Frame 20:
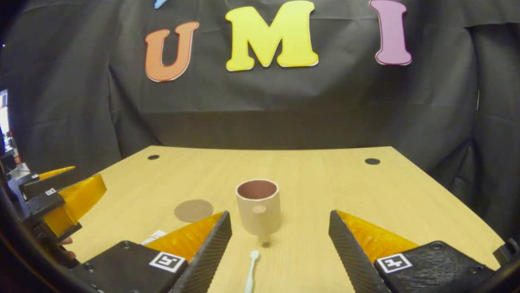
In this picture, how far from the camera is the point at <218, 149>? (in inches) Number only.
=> 32.5
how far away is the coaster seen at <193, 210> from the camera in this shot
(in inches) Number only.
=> 17.1
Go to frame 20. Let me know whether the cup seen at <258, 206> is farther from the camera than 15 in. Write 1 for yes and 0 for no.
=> 0
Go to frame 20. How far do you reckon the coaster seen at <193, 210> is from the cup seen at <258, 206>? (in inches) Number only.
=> 8.4
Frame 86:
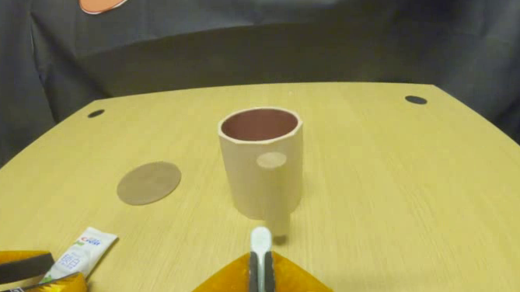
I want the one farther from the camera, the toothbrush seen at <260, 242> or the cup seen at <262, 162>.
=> cup
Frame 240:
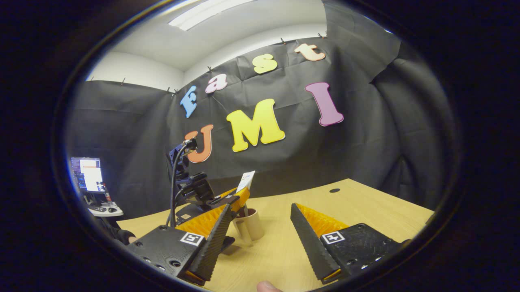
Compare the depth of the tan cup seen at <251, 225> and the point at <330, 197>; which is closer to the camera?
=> tan cup seen at <251, 225>
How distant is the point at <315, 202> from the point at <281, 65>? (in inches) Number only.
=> 42.1
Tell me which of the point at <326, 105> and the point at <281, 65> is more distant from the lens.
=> point at <281, 65>
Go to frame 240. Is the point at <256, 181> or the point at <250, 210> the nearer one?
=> point at <250, 210>
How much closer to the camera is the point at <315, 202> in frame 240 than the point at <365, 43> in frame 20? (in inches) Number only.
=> 2.9
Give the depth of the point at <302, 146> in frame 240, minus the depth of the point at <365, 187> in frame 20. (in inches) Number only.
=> 9.4
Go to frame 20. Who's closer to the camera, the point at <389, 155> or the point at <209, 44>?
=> point at <389, 155>
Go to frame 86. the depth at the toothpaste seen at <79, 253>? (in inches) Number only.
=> 6.9
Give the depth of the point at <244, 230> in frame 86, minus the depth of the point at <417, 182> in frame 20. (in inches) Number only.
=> -6.6
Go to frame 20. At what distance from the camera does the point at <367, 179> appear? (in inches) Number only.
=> 18.8
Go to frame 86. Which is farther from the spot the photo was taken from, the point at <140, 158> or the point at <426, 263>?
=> point at <140, 158>
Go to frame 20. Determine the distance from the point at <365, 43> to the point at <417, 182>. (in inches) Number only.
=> 21.5
